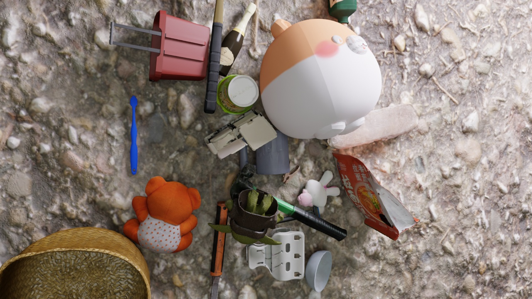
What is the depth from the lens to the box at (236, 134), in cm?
85.3
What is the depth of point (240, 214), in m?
0.841
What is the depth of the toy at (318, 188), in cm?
98.4
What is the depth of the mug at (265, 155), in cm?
92.9
